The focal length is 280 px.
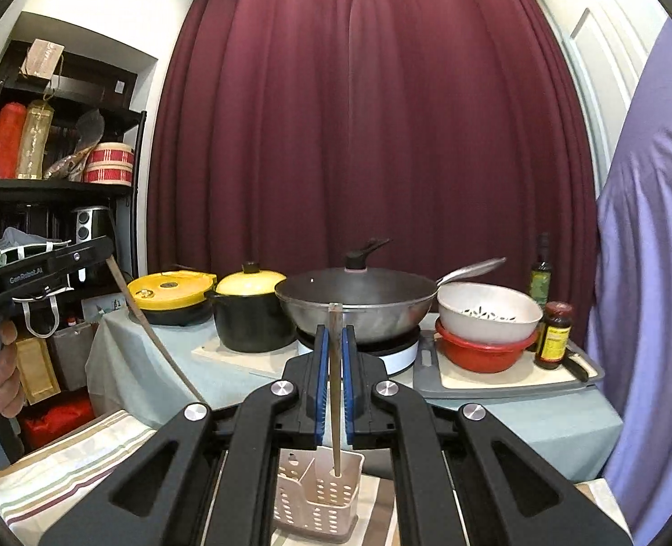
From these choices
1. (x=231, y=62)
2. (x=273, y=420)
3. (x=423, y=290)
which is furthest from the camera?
(x=231, y=62)

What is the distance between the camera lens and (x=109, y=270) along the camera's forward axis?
0.826 meters

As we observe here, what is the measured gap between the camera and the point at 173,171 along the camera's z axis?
3.390ft

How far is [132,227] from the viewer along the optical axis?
3.031 feet

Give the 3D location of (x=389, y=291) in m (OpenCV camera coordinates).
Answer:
(0.091, 0.031, 0.466)

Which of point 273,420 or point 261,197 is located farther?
point 261,197

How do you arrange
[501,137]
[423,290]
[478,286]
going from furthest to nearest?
[501,137], [478,286], [423,290]

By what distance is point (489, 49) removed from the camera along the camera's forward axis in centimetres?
62.9

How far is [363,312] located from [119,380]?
0.748 m

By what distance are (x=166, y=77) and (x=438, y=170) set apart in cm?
135.6

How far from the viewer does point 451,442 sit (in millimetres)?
65

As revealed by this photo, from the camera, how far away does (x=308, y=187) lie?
92.4 centimetres

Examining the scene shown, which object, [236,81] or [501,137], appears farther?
[236,81]

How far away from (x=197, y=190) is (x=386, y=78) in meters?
0.864

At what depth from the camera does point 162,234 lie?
106.0 centimetres

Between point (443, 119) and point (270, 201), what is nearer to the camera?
point (443, 119)

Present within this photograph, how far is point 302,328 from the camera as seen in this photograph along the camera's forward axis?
0.513 meters

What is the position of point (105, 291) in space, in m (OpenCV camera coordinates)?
(-0.908, 0.081, 0.813)

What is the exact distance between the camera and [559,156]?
1.720 feet

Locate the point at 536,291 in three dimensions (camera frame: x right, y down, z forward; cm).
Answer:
(43.1, 4.3, 48.4)

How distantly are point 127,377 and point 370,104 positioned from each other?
1.127 metres

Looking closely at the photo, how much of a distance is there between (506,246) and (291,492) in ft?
2.801

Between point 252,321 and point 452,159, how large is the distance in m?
0.739
